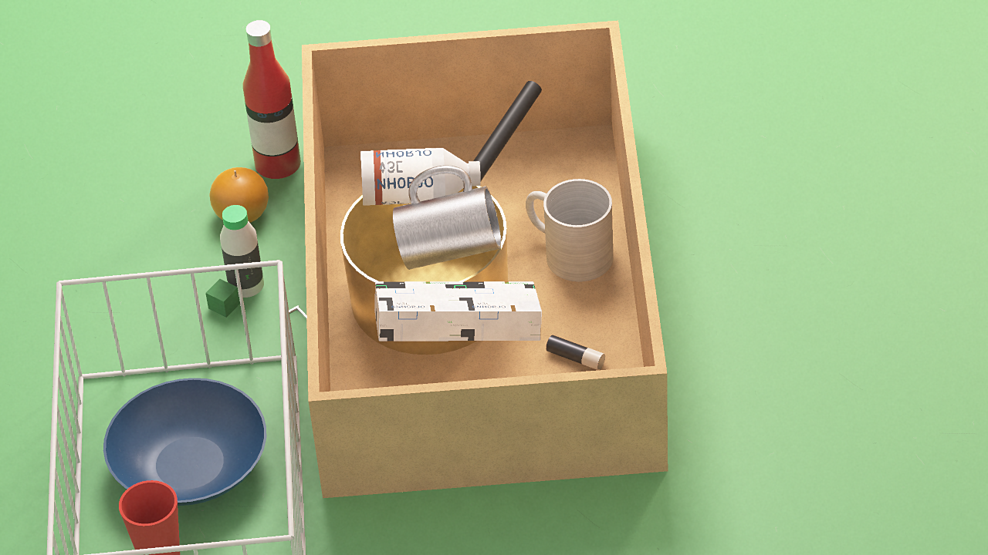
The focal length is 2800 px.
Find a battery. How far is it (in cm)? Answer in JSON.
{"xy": [575, 352], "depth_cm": 333.7}
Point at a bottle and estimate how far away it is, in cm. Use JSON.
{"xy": [404, 167], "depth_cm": 334.8}
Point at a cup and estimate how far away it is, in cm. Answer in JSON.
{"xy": [150, 516], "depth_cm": 316.1}
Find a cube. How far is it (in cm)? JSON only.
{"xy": [222, 297], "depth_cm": 342.0}
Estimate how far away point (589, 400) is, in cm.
313.4
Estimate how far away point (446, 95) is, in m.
3.58
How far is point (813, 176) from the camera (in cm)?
355.5
